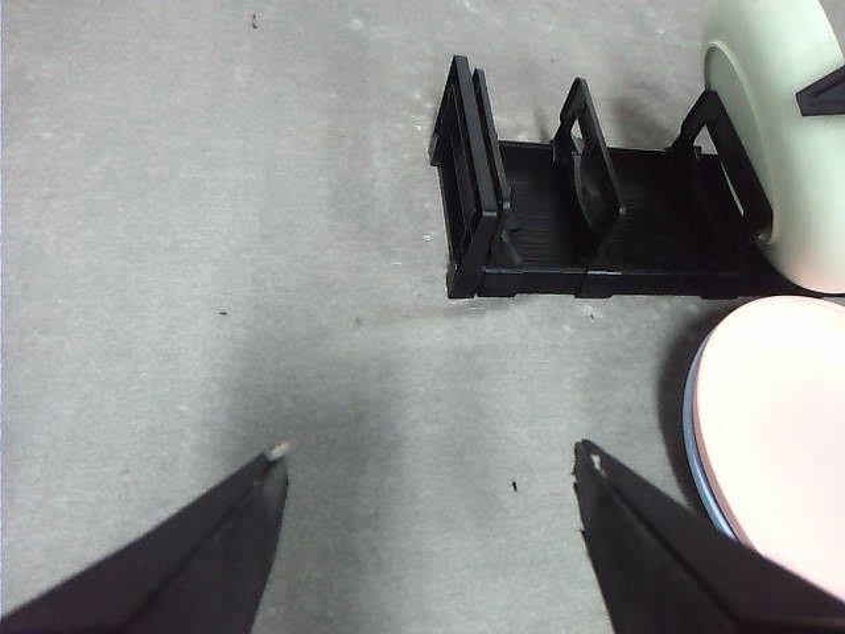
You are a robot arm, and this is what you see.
[INFO] lateral correction for the pink plate seen at (778, 424) (centimeters; use signs: + is right): 20
[INFO] lateral correction for the green plate seen at (773, 120): right
[INFO] the green plate seen at (773, 120) vertical offset from gripper line, gripper frame (centimeters; use signs: + is up): 6
[INFO] the pink plate seen at (778, 424) camera distance (centimeters): 36
[INFO] end effector to the green plate seen at (773, 120) axial (centimeters): 20
